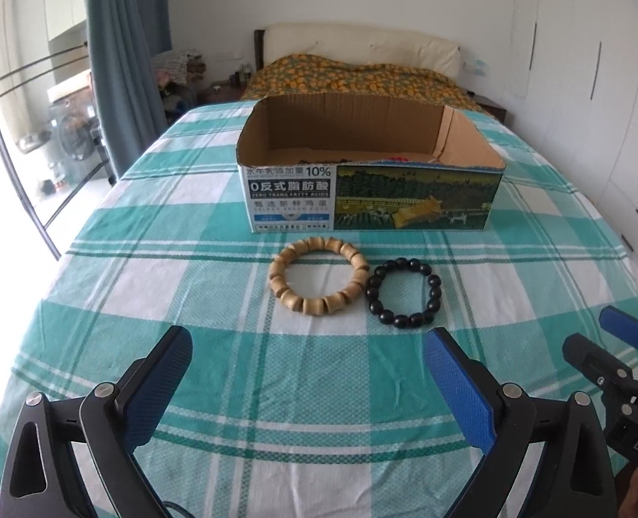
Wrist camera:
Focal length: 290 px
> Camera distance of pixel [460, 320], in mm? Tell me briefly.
About 222 millimetres.
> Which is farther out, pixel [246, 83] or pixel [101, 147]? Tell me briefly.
It would be pixel [246, 83].
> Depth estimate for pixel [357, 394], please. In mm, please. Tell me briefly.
It's about 182 millimetres away.
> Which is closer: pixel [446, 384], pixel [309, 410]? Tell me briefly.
Pixel [446, 384] is closer to the camera.
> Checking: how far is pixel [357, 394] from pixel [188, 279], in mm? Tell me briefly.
About 179 millimetres.
